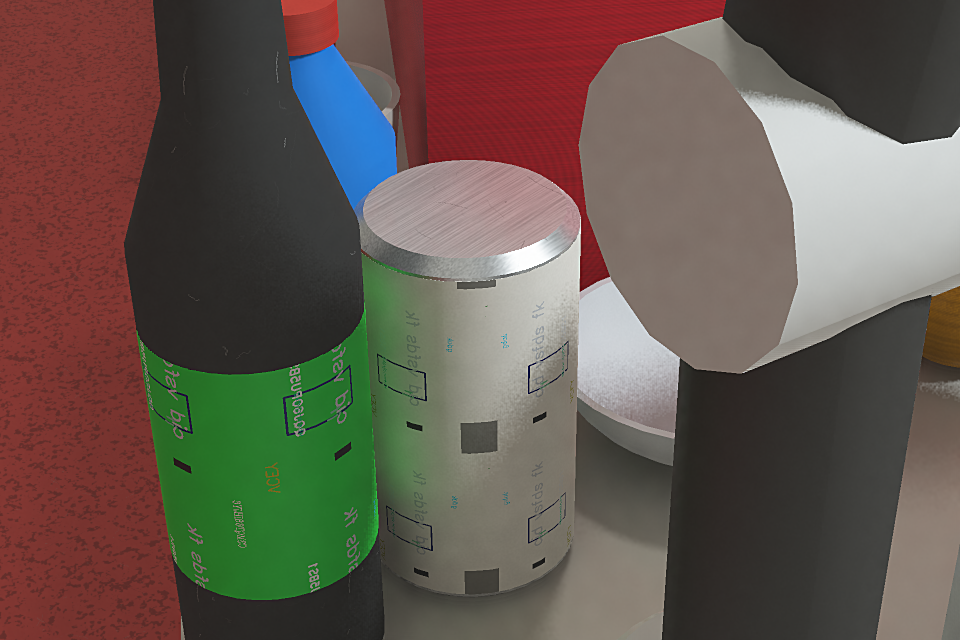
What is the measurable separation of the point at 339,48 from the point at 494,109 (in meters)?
0.31

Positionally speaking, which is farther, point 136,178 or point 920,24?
point 136,178

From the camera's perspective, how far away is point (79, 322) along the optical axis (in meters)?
1.81

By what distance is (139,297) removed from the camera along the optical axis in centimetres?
39.8

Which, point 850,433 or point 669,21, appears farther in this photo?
point 669,21

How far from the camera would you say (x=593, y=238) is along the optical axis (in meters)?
0.60

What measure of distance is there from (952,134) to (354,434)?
189 millimetres

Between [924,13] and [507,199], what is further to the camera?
[507,199]

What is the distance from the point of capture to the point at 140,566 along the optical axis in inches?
57.35

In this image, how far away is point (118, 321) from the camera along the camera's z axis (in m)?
1.81

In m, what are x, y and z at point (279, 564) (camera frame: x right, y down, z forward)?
(-0.054, 0.066, 0.430)

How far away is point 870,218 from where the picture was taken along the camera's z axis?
0.29 m

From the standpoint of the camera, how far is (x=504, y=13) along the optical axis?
0.55 meters

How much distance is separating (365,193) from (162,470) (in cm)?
11.7

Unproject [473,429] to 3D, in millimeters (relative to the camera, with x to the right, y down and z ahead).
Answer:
(-2, 31, 454)

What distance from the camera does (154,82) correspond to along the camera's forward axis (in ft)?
7.75

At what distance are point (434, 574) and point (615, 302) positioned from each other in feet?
0.49
